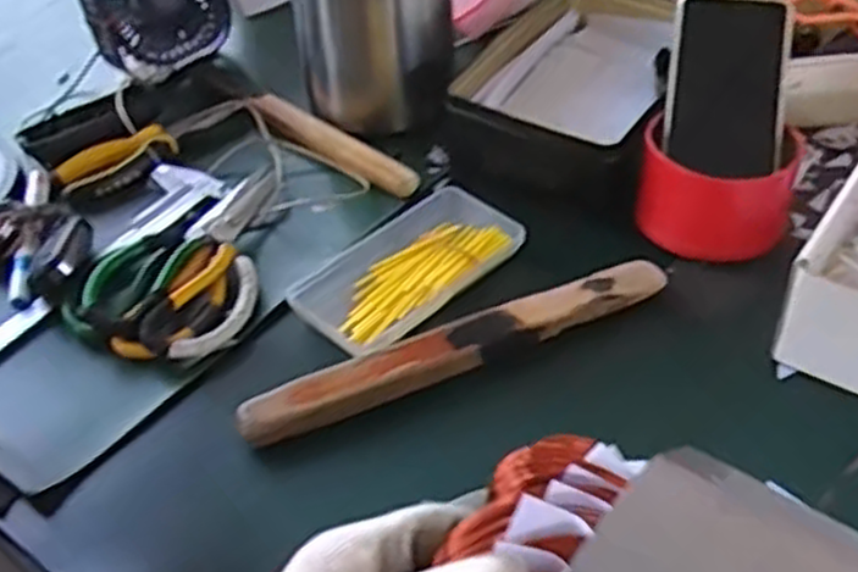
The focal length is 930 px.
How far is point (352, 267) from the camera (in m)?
0.61
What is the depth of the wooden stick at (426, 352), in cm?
56.2
